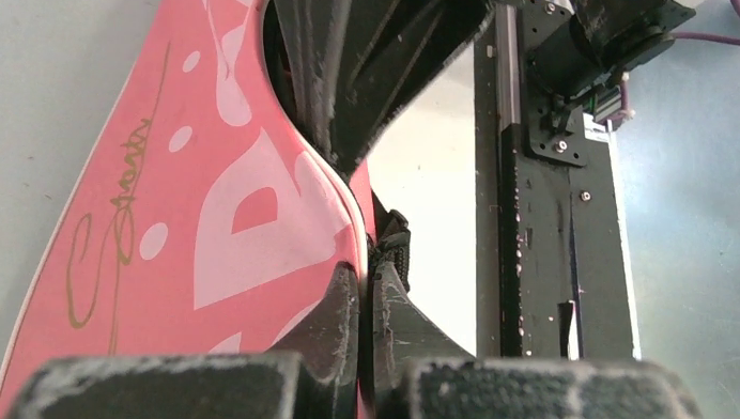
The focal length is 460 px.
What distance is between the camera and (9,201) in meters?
0.286

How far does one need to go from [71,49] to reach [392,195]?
0.259 meters

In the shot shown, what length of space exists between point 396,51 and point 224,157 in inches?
4.54

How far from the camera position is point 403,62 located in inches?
5.89

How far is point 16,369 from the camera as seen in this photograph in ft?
0.820

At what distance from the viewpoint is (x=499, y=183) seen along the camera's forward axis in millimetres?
431

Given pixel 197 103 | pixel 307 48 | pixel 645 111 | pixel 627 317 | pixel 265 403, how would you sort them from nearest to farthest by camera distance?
pixel 265 403
pixel 307 48
pixel 197 103
pixel 627 317
pixel 645 111

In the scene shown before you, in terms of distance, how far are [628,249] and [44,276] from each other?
0.477 m

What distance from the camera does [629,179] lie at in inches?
18.79

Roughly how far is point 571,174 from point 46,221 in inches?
17.04

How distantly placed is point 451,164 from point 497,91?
11.0 centimetres

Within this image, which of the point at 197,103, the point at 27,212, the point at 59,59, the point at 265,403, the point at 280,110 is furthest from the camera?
the point at 59,59

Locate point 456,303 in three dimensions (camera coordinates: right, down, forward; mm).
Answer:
(69, 75, 368)

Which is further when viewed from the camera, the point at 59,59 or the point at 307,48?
the point at 59,59

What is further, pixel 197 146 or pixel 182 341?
pixel 197 146

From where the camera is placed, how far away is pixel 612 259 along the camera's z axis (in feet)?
1.407

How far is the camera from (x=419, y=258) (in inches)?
14.49

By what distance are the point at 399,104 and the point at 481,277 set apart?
26.3 centimetres

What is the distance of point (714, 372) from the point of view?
43.0cm

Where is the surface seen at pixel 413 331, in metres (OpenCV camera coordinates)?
(0.008, 0.024, 0.088)

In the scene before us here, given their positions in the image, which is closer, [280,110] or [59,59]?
[280,110]

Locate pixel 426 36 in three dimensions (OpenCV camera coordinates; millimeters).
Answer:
(18, -56, 149)

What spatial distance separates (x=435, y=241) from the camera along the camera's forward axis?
38.0 centimetres
